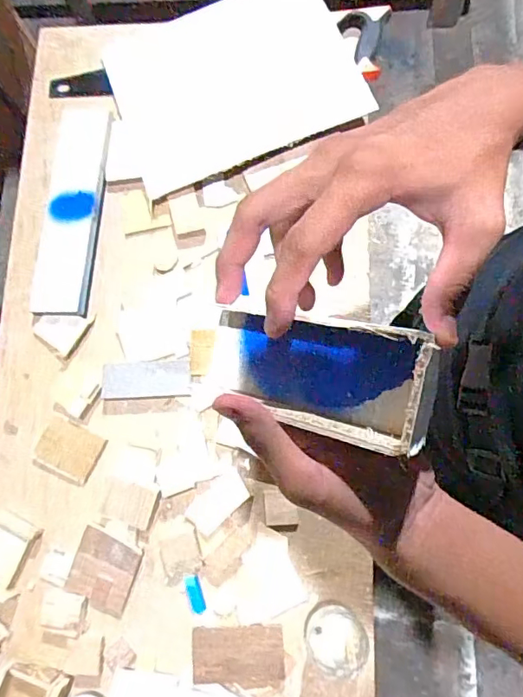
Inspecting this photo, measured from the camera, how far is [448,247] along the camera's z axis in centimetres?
24.5

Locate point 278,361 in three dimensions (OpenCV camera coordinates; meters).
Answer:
(0.010, 0.008, 0.287)

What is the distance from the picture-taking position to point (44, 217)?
0.717 metres

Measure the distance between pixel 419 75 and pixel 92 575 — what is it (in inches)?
65.30

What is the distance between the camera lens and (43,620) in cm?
61.5

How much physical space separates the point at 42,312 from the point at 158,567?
1.233 ft

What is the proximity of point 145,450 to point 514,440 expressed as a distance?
450 millimetres

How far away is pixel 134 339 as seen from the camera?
682 millimetres

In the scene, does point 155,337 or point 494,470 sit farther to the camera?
point 155,337

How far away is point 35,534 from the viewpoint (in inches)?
25.35

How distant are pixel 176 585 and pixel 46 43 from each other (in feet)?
2.702

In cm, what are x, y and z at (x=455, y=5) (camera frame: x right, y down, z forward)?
(60.3, -107.0, 155.8)

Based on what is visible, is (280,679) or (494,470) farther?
(280,679)

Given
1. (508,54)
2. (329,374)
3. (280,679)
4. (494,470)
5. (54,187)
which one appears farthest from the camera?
(508,54)

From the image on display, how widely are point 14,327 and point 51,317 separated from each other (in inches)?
2.05

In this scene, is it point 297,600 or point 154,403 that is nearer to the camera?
point 297,600

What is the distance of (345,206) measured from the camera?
9.08 inches

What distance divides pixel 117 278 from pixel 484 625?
591mm

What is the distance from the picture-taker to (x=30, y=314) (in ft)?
2.282

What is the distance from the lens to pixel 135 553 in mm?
631

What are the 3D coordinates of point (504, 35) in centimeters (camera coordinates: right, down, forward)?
(77.6, -100.2, 159.6)

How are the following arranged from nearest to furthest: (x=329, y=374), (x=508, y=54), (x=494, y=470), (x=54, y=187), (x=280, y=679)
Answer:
(x=329, y=374) → (x=494, y=470) → (x=280, y=679) → (x=54, y=187) → (x=508, y=54)

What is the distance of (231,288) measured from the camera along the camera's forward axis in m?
0.276
